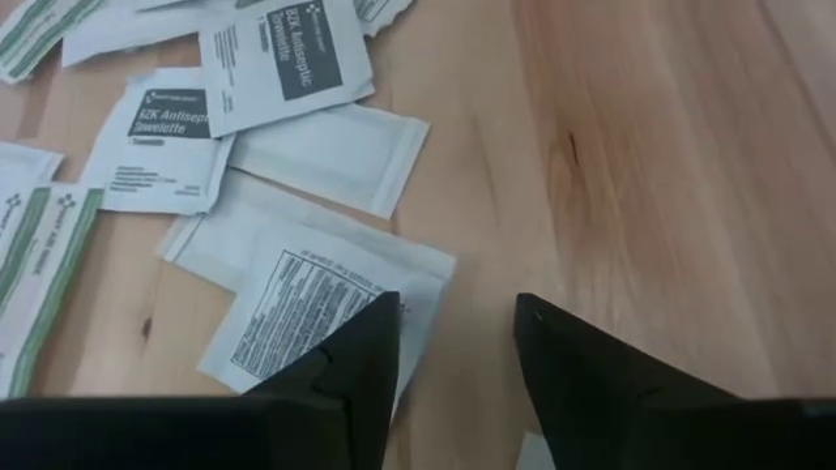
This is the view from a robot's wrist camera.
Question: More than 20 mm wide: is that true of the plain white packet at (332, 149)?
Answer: yes

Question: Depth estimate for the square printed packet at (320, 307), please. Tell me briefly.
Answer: 117 mm, roughly.

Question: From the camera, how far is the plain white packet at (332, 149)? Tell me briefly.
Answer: Around 133 mm.

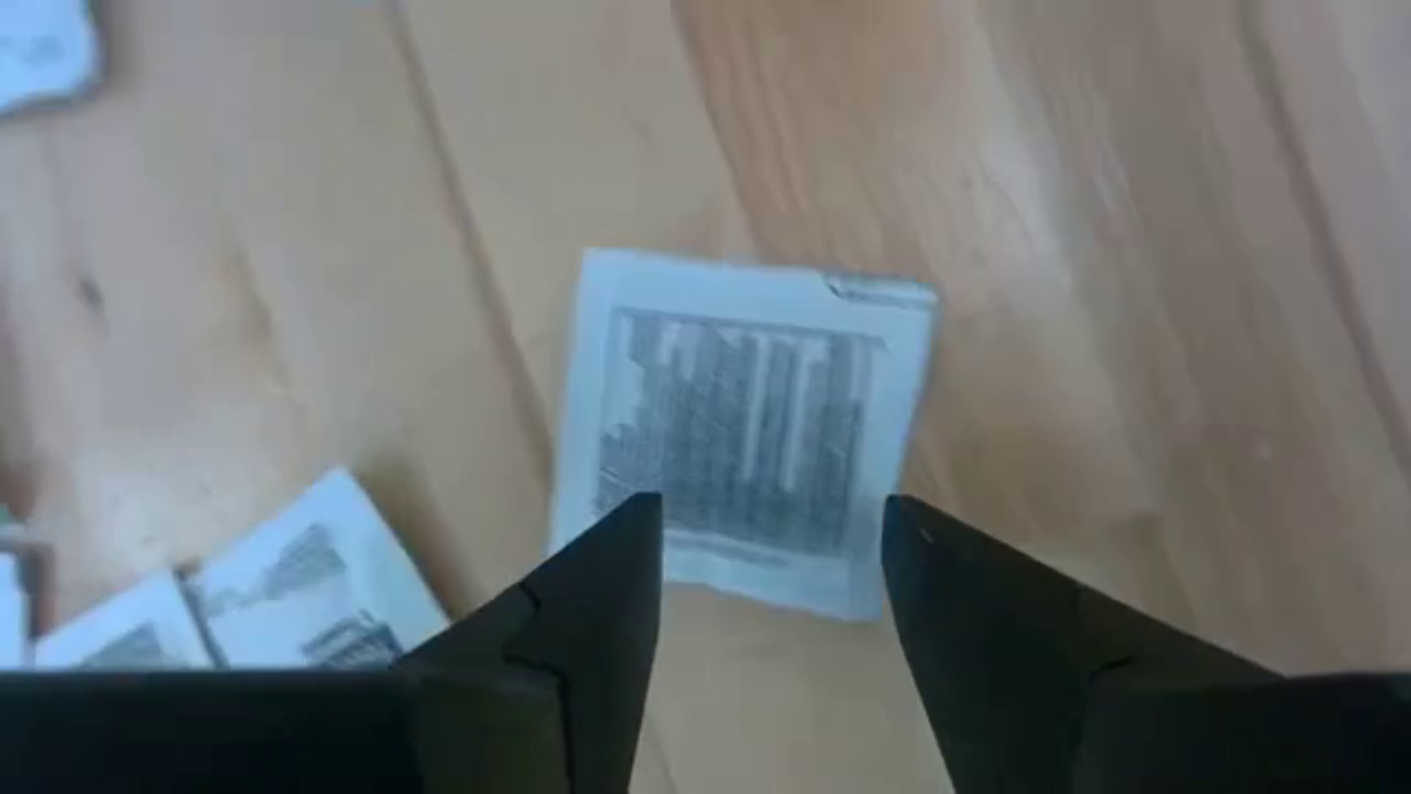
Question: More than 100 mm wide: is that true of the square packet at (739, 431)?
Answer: no

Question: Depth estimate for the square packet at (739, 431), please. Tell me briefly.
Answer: 118 mm, roughly.

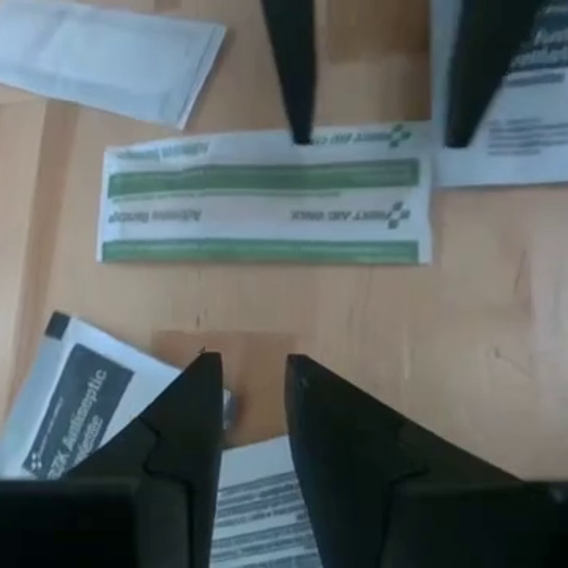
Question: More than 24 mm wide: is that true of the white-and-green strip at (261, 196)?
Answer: yes

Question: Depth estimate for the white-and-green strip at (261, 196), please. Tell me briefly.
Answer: 136 mm, roughly.

